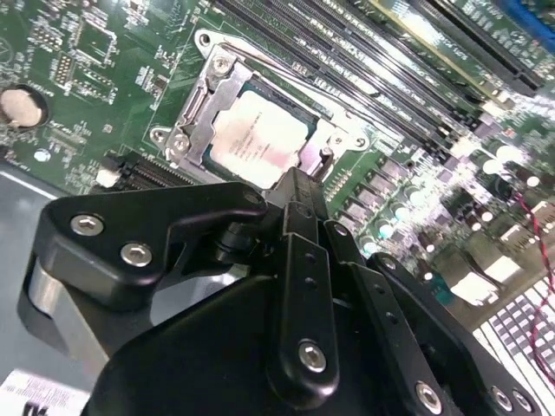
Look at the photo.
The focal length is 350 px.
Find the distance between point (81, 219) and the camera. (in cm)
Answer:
Its depth is about 7.3cm.
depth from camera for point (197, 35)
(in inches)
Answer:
6.4in.
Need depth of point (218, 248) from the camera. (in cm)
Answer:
Approximately 11.0cm.
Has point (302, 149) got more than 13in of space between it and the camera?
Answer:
no
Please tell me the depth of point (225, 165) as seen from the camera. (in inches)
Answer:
It's roughly 7.4in from the lens.
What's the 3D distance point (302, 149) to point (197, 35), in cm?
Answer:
Close to 7.6cm.
